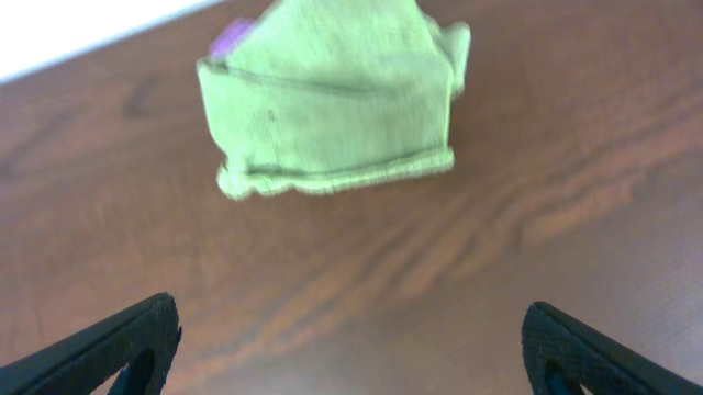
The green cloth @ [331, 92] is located eight inches from the end effector's fingertips.
